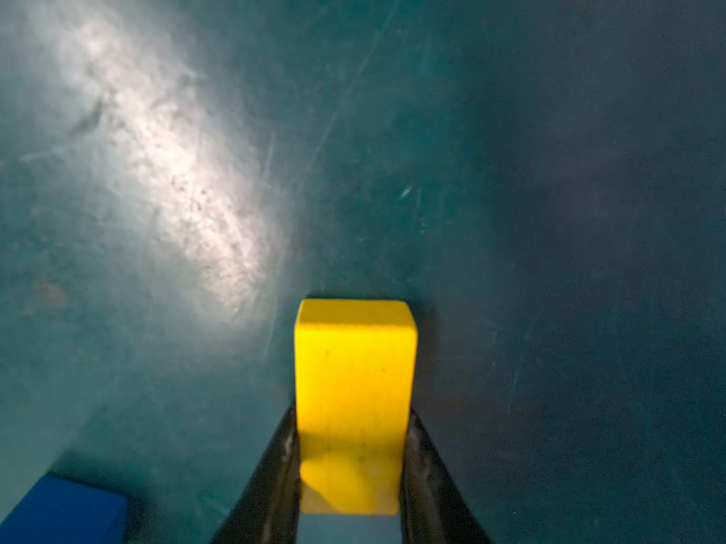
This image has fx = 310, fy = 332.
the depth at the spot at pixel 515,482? 11 centimeters
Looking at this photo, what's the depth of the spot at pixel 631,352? 10 centimeters
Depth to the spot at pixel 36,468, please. 9 centimeters
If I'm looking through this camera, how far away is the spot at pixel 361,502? 9 centimeters
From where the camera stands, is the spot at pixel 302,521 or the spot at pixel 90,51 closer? the spot at pixel 90,51
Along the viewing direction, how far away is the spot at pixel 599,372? 10 centimeters
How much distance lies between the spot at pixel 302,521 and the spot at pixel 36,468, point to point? 9 centimeters
